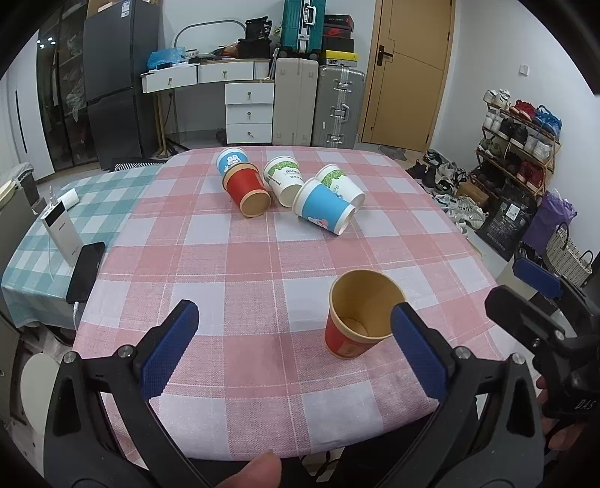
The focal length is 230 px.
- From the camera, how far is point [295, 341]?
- 238 mm
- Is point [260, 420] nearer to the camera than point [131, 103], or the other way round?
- point [260, 420]
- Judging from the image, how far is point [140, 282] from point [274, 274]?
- 195 mm
